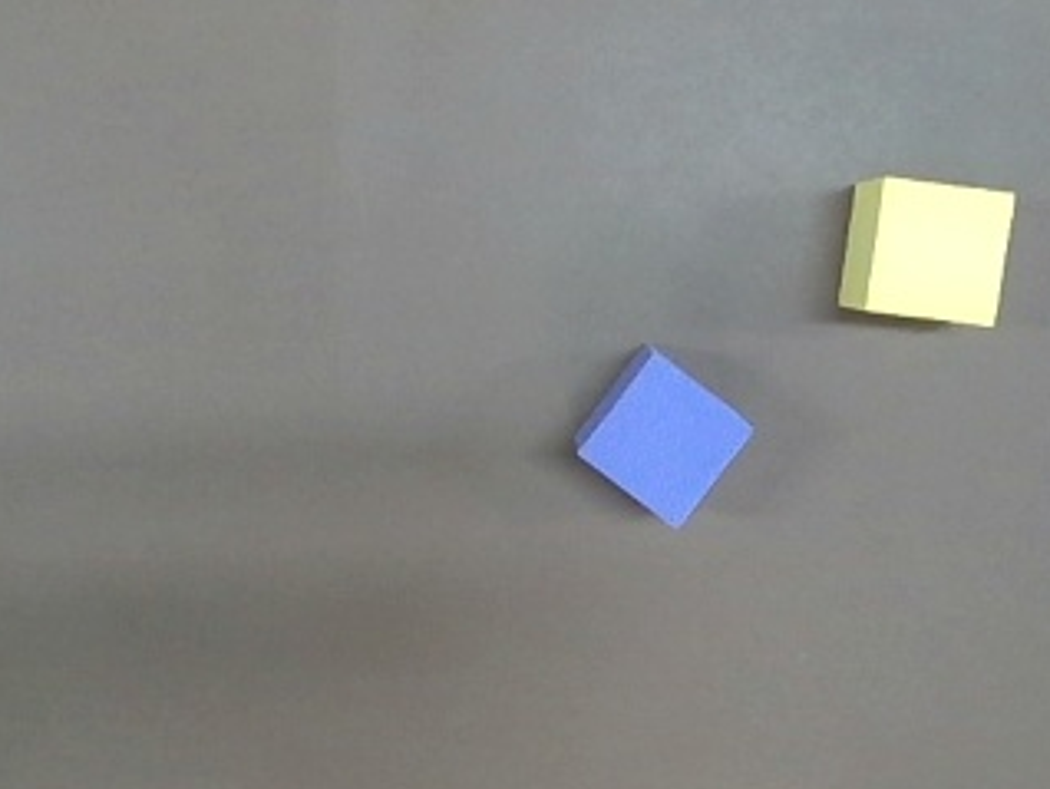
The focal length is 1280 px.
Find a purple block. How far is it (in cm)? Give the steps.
Pixel: (662, 434)
Edges: (607, 395), (715, 477)
Size in the image = √((715 − 607)² + (477 − 395)²) = 136 px
Real size ≈ 6.3 cm
Depth = focal length × real size ÷ size in the image = 1280 × 6.3 ÷ 136 = 59.3 cm
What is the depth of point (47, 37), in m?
0.645
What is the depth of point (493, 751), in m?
0.675
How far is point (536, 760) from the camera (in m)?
0.675
